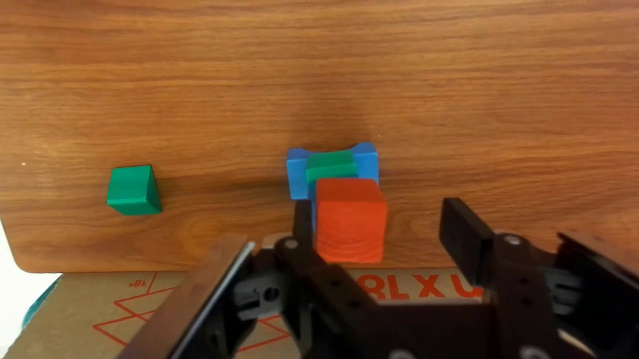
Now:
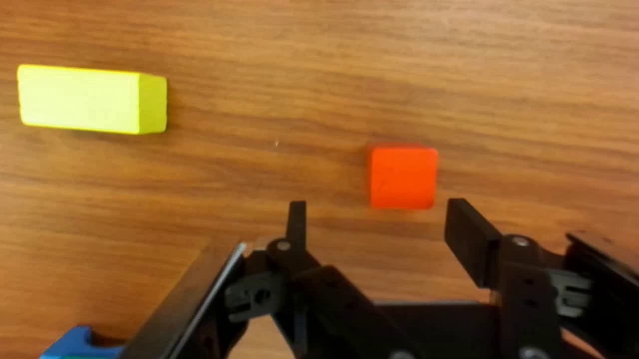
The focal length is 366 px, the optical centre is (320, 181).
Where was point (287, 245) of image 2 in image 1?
on the gripper
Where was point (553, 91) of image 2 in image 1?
out of view
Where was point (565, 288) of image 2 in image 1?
on the gripper
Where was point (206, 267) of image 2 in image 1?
on the gripper
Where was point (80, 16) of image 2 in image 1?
out of view
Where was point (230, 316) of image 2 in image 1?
on the gripper
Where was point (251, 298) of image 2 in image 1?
on the gripper
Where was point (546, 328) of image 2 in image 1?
on the gripper
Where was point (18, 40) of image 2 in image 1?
out of view
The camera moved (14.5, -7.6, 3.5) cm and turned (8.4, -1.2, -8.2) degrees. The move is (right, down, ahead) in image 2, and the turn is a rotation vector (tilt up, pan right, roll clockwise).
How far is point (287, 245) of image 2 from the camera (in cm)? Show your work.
In image 1: it moves with the camera, so can't triangulate
Depth by eye ~ 12.1 cm
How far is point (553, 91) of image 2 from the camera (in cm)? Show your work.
In image 1: out of view, so can't triangulate
Depth by eye ~ 18.6 cm
